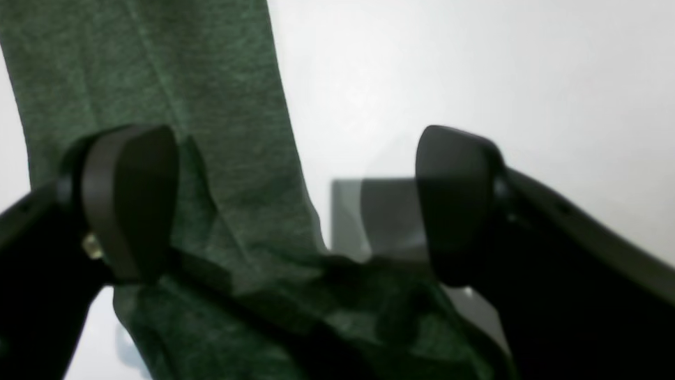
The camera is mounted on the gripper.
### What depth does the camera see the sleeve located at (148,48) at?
around 10.6 cm

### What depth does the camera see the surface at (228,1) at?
around 11.1 cm

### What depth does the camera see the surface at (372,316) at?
around 10.9 cm

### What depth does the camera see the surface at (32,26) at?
around 12.4 cm

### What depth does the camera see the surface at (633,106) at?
around 12.1 cm

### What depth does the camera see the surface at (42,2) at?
around 12.3 cm

